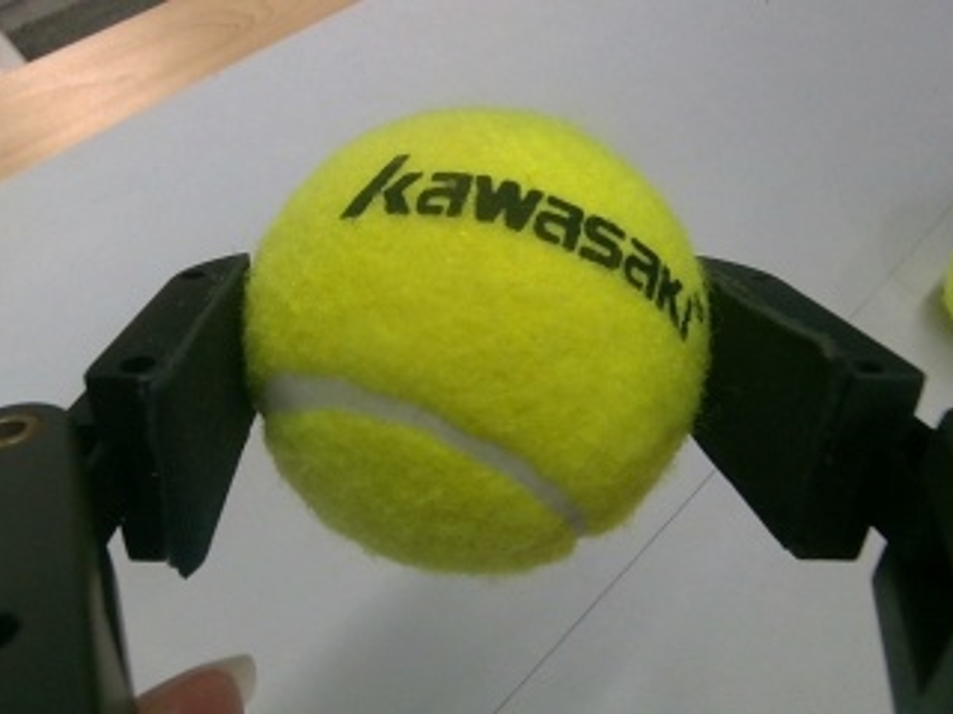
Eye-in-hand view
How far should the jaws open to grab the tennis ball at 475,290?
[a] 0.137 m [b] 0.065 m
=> b
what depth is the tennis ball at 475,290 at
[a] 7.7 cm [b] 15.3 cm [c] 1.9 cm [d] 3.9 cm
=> a
